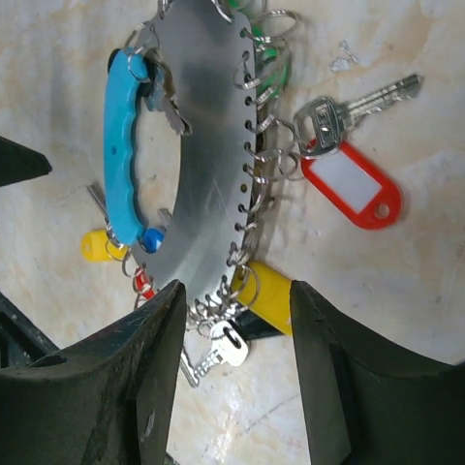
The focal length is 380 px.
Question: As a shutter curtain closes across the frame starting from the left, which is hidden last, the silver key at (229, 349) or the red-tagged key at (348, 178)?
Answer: the red-tagged key

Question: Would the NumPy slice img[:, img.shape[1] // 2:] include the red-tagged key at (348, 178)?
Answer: yes

